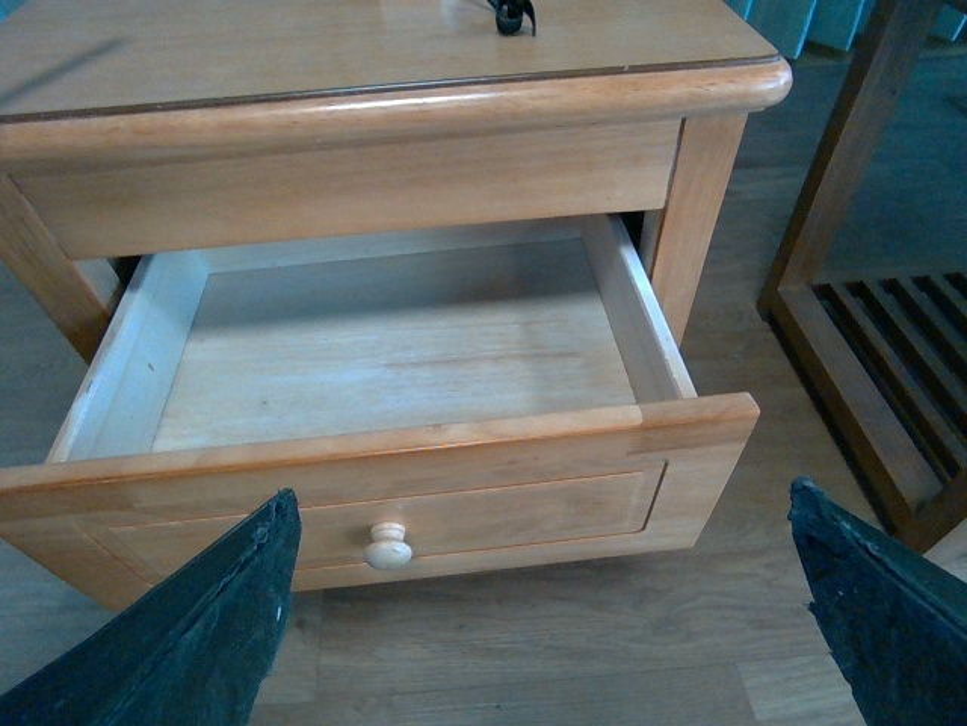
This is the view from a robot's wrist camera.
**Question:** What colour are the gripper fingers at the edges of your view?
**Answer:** They are a dark blue-black.

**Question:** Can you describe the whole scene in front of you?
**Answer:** A light wooden piece of furniture stands on a wood-look floor with its drawer pulled open, and the drawer is empty. A small dark object sits on top of the furniture, and a darker wooden frame with slats stands to the right. Two dark gripper fingers reach in from the lower corners of the view.

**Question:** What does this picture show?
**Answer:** It shows an open, empty wooden drawer in a light wooden piece of furniture, with your dark gripper fingers at the lower edges.

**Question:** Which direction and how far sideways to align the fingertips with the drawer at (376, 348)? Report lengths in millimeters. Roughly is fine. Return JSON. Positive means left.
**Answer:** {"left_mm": 94}

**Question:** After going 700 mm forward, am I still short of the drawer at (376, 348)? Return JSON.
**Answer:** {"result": false}

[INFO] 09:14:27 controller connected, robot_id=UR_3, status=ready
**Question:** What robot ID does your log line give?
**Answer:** UR_3

